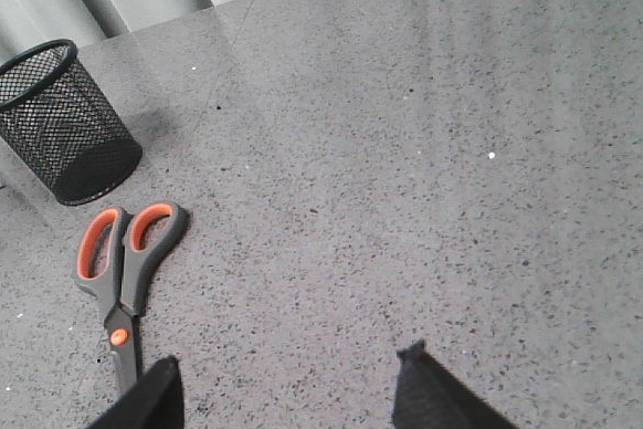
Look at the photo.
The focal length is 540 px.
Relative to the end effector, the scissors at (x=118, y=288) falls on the left.
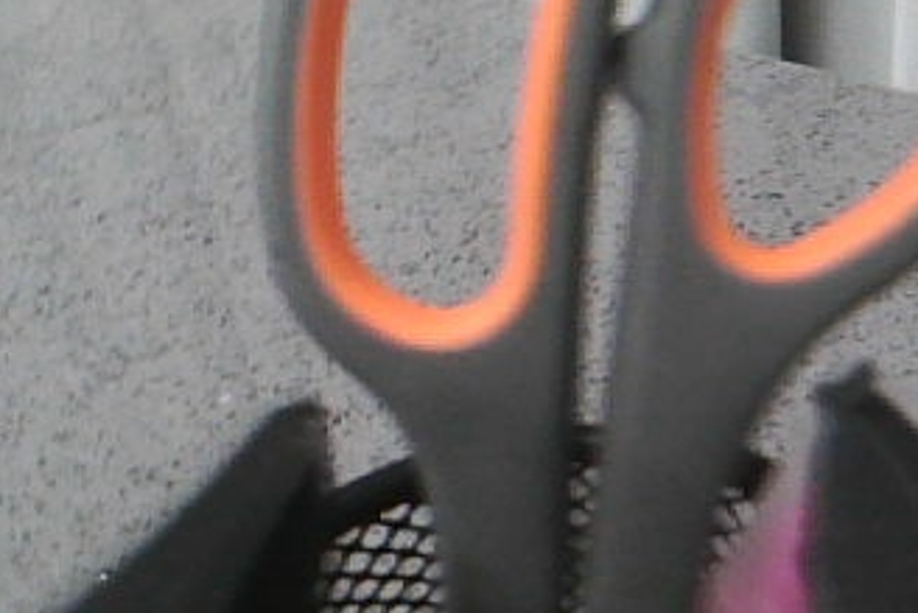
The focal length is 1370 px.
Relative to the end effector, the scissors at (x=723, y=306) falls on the right.
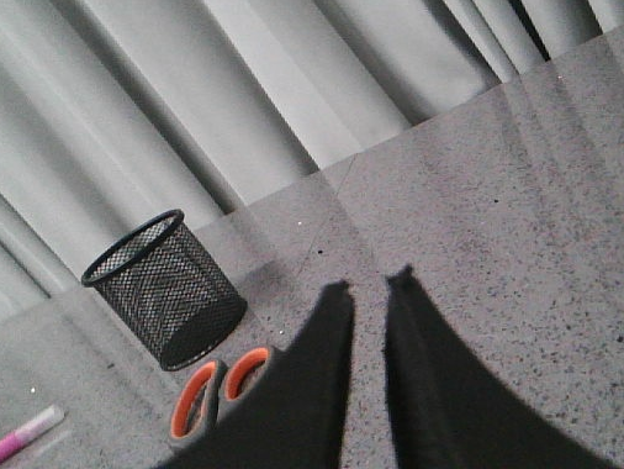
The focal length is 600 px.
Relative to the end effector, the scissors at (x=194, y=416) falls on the left.
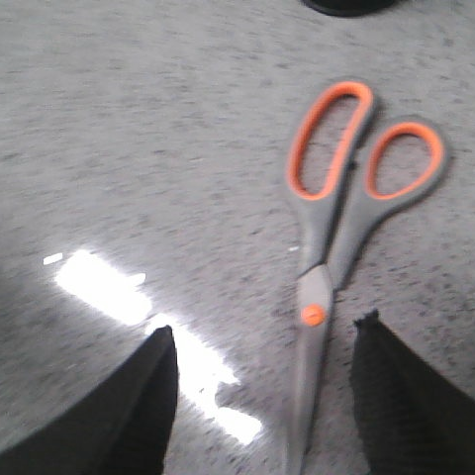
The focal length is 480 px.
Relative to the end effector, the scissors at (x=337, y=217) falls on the right.
